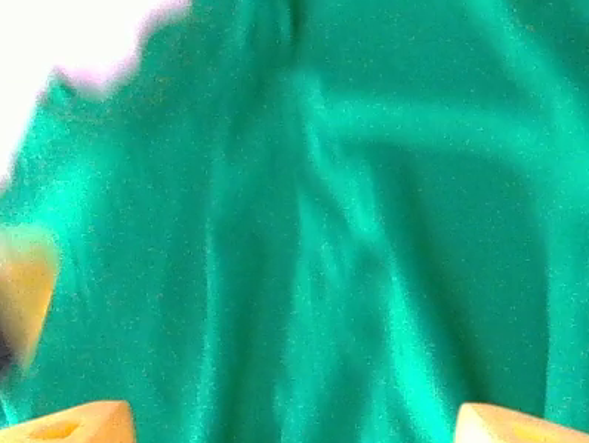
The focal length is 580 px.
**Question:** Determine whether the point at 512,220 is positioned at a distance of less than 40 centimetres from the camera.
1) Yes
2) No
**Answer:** 1)

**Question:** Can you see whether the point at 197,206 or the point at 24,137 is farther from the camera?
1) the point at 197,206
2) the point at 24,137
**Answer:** 2)

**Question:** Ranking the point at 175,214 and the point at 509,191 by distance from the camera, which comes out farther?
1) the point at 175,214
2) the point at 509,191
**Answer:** 1)

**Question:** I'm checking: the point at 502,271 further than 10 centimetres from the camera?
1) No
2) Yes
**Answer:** 2)

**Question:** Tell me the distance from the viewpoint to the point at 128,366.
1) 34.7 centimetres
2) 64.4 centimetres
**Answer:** 1)

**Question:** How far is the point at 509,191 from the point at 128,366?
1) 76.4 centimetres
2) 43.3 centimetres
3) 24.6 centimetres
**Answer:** 3)

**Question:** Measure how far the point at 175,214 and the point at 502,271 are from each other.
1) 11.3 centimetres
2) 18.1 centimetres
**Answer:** 2)

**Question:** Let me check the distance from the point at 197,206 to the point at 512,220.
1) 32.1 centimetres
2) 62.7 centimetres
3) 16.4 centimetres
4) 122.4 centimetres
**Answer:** 3)

